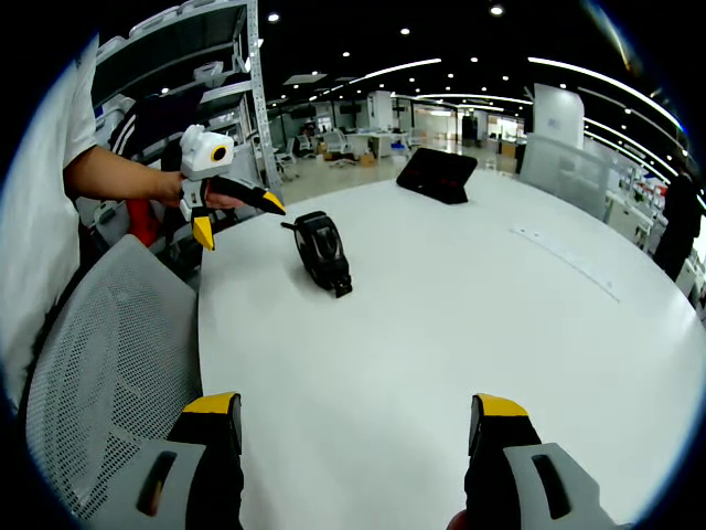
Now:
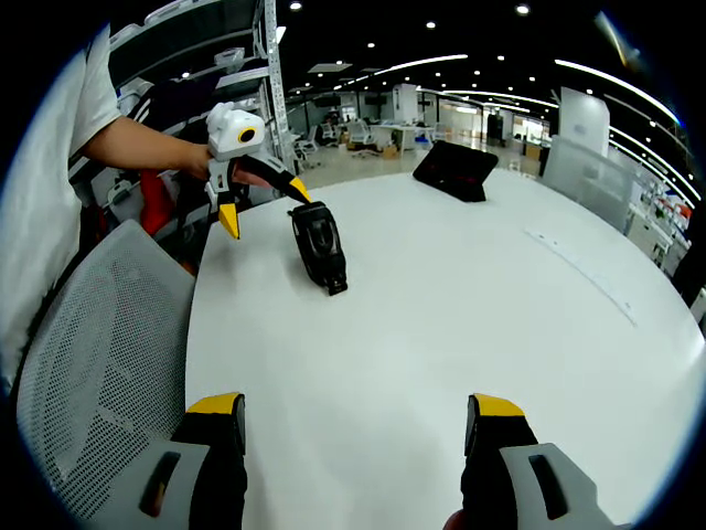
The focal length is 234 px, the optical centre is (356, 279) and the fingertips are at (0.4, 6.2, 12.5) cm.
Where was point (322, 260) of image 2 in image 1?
[327, 264]
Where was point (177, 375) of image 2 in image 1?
[187, 390]
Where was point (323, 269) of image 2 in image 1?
[329, 273]
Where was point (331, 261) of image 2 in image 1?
[335, 265]
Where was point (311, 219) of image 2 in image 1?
[315, 227]
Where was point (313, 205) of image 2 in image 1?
[315, 215]
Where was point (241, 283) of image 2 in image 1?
[246, 292]
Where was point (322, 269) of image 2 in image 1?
[328, 273]
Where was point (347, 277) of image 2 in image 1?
[351, 280]
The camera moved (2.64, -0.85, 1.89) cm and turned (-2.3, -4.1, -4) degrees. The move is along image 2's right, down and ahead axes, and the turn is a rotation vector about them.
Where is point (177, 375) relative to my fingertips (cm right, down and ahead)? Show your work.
In image 1: (187, 390)
Lens distortion: too large to triangulate
Depth ≈ 20.3 cm
Right of the camera ≈ -21.8 cm
Down from the camera ≈ 11.6 cm
From the fingertips = (right, down, depth) - fingertips = (-21.8, 11.6, 20.3) - (0.4, 6.2, 12.5) = (-22.2, 5.4, 7.8) cm
Would closing now pinch that exact spot? no
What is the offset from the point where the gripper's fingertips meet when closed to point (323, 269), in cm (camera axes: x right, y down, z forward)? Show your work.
In image 1: (329, 273)
Lens distortion: small
Without the rotation = (329, 273) rotated by (2.3, 4.1, 4) degrees = (347, 262)
Disparity in x = 347 - 323 = 24 px
Pixels from centre = 347 - 356 = -9 px
Depth = (focal length * move right - pixels from centre * move ahead) / disparity = (234 * 2.64 - (-9) * 1.89) / 24 = (617.76 - (-17.01)) / 24 = 634.77 / 24 = 26.4 cm
Right of the camera = (x - centre x) * depth / focal length = (323 - 356) * 26.4 / 234 = -3.7 cm
Down from the camera = (y - centre y) * depth / focal length = (269 - 279) * 26.4 / 234 = -1.1 cm
From the fingertips = (right, down, depth) - fingertips = (-3.7, -1.1, 26.4) - (0.4, 6.2, 12.5) = (-4.1, -7.3, 13.9) cm
Would closing now pinch that exact spot? no
